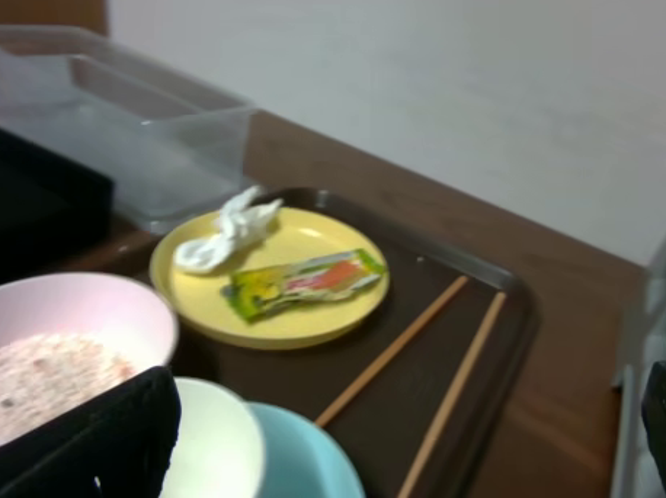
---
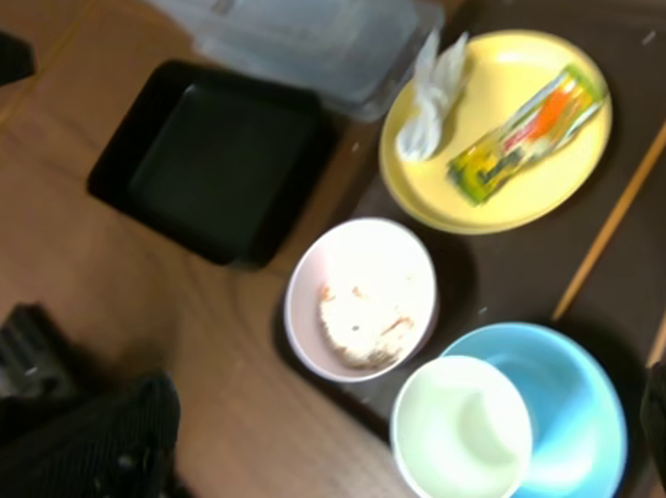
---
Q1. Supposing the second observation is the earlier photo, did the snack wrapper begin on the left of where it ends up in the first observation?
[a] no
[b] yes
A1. a

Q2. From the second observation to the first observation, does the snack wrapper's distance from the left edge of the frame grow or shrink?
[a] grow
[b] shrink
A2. b

